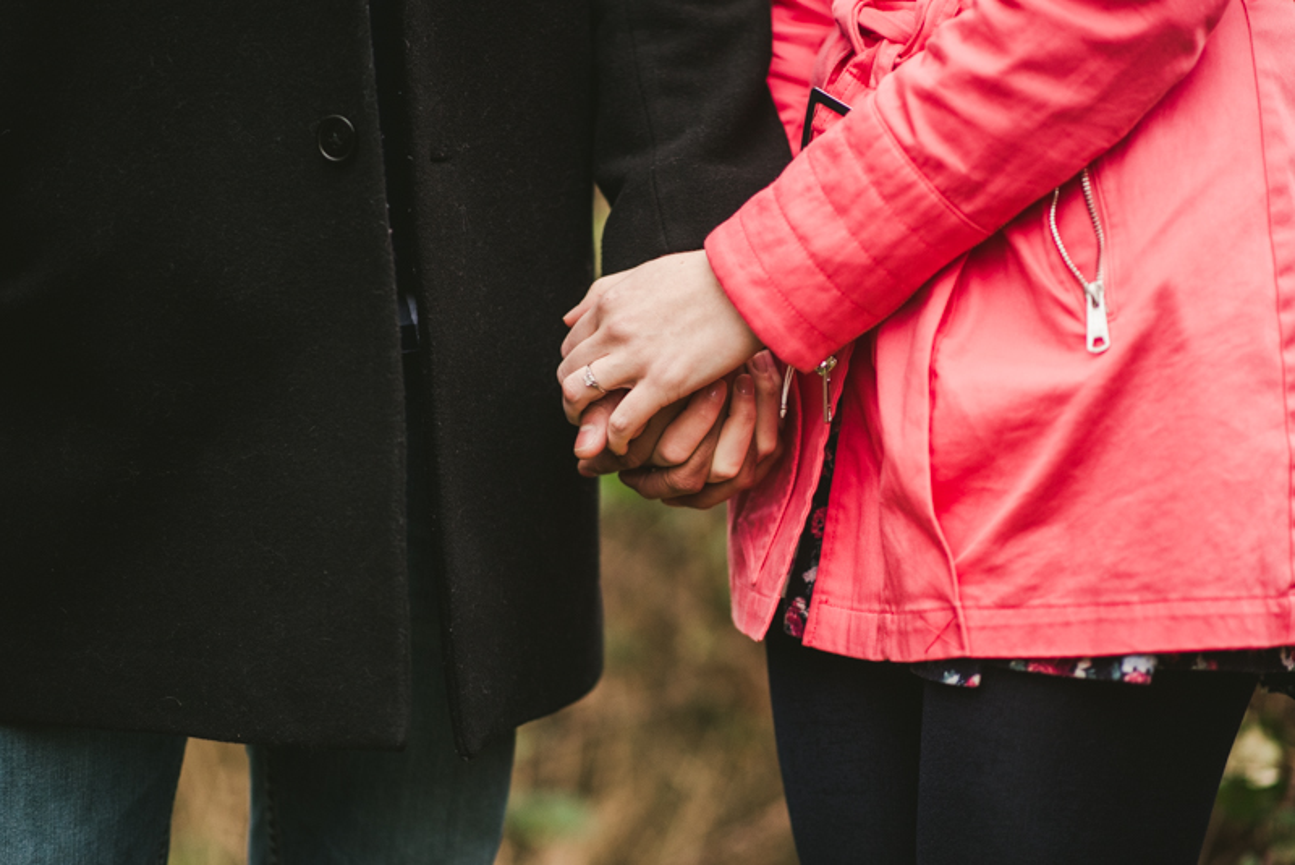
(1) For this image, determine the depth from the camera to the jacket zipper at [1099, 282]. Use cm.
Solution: Along the camera's viewing axis, the jacket zipper at [1099, 282] is 80.3 cm out.
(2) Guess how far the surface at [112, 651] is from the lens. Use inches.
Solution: The surface at [112, 651] is at a depth of 36.6 in.
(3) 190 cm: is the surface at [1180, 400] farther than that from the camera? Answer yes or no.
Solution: No
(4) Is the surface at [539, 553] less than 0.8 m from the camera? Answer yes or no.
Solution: No
